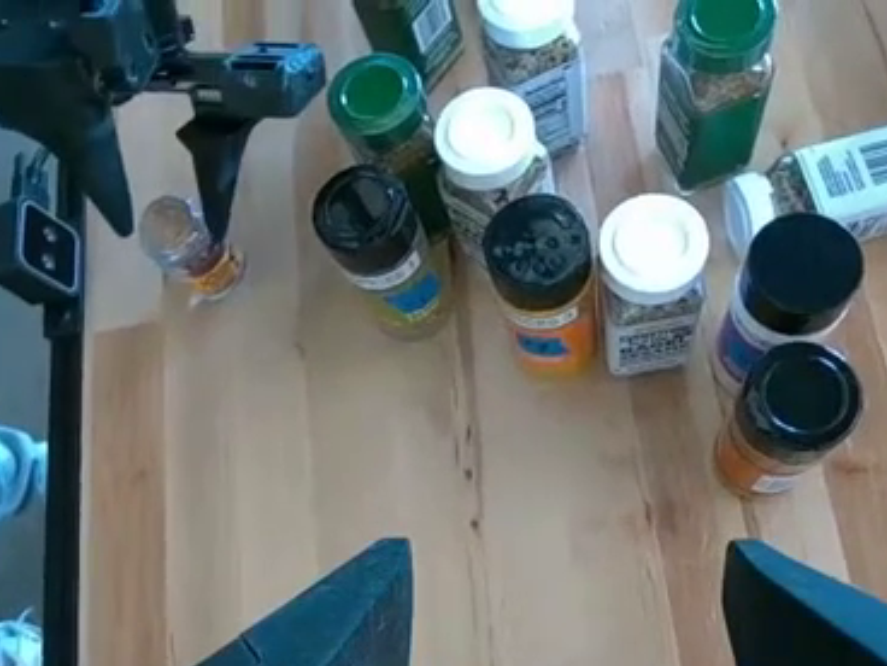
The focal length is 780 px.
**Suppose the right side of the image were blacked out. Would the green-lidded jar located at (717, 61) be hidden?**
yes

**When the green-lidded jar located at (717, 61) is spotted before the white-topped jar located at (536, 61) during a straight side-to-side glance across the photo, toward which side, left or right, is the glance moving?**
left

